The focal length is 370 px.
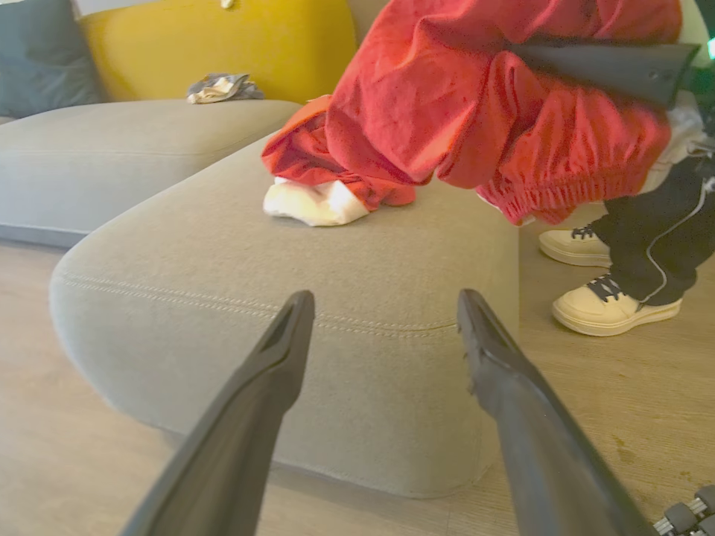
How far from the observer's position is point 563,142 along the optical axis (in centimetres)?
16.7

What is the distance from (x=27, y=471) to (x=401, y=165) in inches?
30.67

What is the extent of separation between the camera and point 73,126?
1.06m

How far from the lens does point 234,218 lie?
0.45 m

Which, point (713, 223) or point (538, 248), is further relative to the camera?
point (538, 248)

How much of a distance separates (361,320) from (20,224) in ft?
4.14

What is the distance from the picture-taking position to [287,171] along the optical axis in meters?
0.42

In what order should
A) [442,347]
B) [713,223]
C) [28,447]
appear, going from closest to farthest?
[442,347], [713,223], [28,447]

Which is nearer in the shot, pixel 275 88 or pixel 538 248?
pixel 538 248

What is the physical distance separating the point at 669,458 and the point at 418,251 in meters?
0.53

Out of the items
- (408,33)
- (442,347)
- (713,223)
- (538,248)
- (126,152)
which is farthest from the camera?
(538,248)

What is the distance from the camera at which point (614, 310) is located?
69.6cm

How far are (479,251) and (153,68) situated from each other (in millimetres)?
1428

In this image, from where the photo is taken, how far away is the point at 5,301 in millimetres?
1013

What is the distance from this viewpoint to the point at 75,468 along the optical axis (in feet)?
1.99

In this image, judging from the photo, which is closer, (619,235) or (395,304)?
(395,304)

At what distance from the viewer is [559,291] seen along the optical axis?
2.751ft

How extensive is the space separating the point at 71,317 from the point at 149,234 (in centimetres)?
12.5

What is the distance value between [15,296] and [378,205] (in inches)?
43.89

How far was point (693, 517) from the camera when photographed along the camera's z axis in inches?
10.97

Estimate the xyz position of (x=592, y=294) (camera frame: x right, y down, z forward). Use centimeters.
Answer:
(49.2, 5.7, 72.2)

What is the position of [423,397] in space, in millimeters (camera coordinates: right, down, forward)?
(58, 113, 319)

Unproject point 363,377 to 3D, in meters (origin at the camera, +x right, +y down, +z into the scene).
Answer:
(0.005, 0.096, 0.325)
